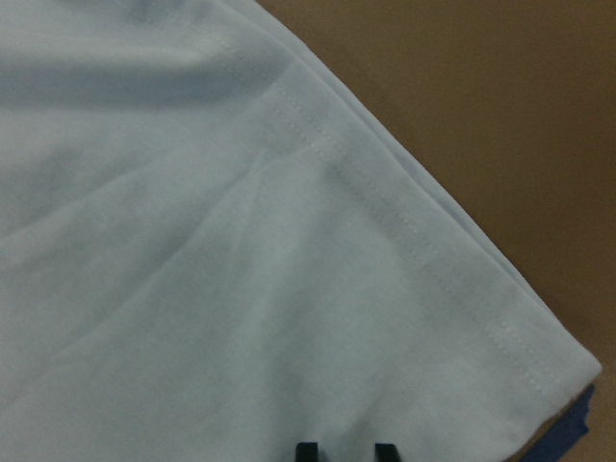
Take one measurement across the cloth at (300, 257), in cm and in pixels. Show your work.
Actual size ≈ 14.7 cm
Edges: (300, 41), (300, 440)
Size in the image = 440 − 41 = 399 px
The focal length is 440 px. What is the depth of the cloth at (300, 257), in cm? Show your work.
Depth = focal length × actual size / size in the image = 440 × 14.7 / 399 = 16.2 cm
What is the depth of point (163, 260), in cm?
16.4
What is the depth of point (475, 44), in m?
0.169
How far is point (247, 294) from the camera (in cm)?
16.2
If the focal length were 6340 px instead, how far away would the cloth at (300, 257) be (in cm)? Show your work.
Depth = focal length × actual size / size in the image = 6340 × 14.7 / 399 = 233.6 cm
